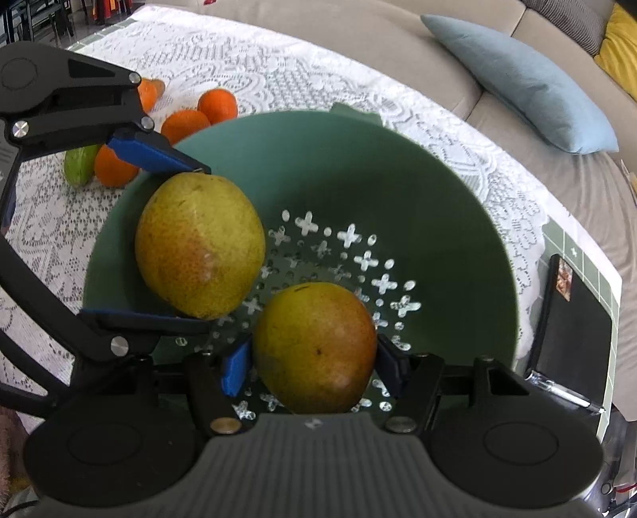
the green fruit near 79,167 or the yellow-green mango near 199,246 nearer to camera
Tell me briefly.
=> The yellow-green mango, it seems.
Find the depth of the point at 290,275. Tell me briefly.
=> 19.8 centimeters.
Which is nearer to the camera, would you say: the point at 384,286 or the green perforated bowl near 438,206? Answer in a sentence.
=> It looks like the green perforated bowl near 438,206 is nearer.
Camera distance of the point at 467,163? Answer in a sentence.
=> It's about 30.5 centimeters away.
